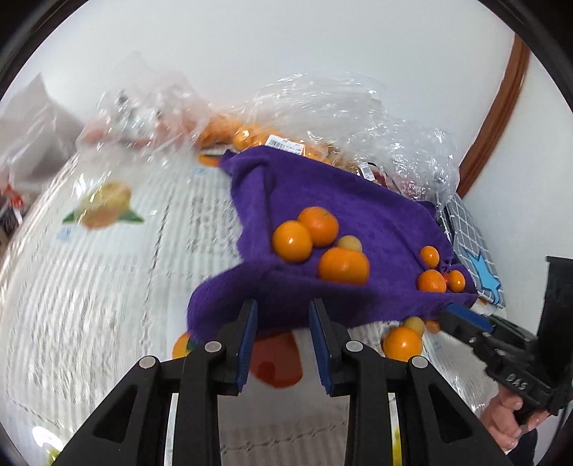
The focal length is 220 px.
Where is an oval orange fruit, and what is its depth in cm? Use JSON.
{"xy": [291, 238], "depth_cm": 17.3}
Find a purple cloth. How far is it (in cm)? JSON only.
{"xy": [273, 183], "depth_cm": 26.0}
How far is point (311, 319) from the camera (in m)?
0.106
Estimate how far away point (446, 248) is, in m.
0.301
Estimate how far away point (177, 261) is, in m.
0.154
